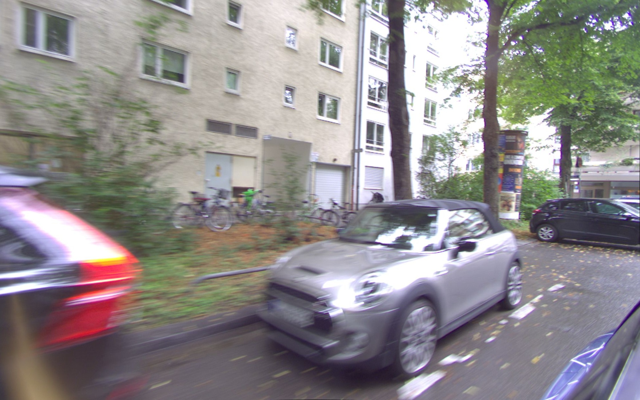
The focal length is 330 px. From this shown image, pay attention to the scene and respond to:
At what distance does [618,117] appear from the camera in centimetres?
1793

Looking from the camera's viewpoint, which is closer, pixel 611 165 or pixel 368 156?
pixel 368 156

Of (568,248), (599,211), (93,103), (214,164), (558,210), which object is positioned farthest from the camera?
(214,164)

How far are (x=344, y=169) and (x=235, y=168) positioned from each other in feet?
24.2

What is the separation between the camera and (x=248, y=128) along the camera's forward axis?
586 inches

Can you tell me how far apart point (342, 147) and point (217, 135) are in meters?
7.48

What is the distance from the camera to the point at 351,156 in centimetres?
1934

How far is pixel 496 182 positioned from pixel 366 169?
884 cm

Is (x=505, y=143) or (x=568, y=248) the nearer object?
(x=568, y=248)

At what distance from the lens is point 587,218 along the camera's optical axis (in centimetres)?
1022

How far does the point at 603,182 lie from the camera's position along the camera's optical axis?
31925mm

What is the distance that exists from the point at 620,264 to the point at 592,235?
336 centimetres

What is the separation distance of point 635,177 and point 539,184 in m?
17.5

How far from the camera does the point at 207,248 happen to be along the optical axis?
6.67 metres

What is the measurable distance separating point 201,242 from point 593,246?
35.9 feet

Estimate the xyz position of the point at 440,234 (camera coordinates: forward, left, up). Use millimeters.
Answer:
(4355, -1648, -487)

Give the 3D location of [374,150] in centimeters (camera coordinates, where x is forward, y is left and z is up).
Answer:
(2079, -368, 279)

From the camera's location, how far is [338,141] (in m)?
18.6

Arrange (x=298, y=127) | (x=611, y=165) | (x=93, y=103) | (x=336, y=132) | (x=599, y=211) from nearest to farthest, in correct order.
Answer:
(x=93, y=103) < (x=599, y=211) < (x=298, y=127) < (x=336, y=132) < (x=611, y=165)

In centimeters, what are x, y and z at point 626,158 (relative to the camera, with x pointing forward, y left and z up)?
(2560, -2403, 278)

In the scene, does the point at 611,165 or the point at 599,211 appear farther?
the point at 611,165

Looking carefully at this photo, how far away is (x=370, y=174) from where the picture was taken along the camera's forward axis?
20.7 meters

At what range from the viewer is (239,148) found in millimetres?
14579
